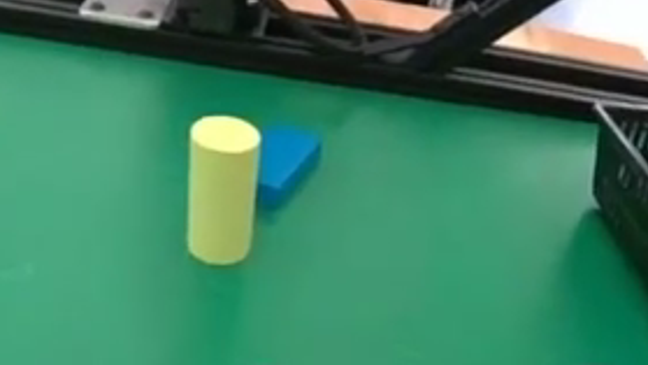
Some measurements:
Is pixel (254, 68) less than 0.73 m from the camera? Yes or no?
yes
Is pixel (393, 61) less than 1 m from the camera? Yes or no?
yes
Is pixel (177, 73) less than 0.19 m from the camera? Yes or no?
no
